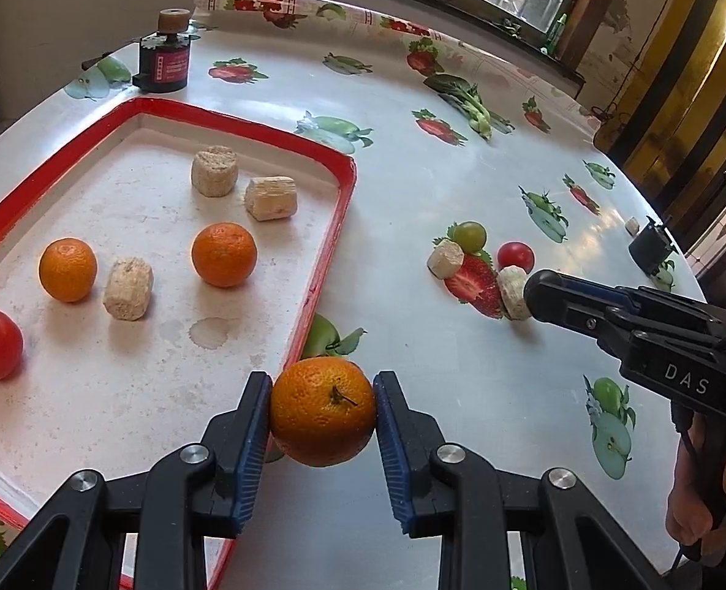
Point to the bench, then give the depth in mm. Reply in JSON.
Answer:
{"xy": [462, 189], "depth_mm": 371}

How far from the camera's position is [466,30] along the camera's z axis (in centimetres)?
110.7

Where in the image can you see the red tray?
(333,208)

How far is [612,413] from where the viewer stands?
0.258 metres

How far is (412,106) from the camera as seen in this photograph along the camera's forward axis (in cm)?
47.6

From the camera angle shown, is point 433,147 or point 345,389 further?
point 433,147

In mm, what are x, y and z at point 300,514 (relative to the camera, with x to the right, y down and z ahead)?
(-26, 100, 150)

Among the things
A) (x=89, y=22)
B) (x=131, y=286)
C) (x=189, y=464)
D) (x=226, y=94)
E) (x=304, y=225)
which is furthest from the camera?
(x=89, y=22)

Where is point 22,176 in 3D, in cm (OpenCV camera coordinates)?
(-25.9, -9.1, 19.1)

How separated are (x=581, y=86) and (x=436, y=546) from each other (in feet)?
5.523

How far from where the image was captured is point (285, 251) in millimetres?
237

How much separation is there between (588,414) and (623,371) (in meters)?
0.150

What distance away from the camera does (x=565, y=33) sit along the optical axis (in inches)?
42.06

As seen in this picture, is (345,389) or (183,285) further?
(183,285)

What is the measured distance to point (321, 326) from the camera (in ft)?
0.708

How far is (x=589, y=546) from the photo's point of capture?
5.3 centimetres

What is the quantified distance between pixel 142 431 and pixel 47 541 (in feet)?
0.359

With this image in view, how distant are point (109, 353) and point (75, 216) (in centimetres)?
11.1

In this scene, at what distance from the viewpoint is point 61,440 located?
0.399 feet
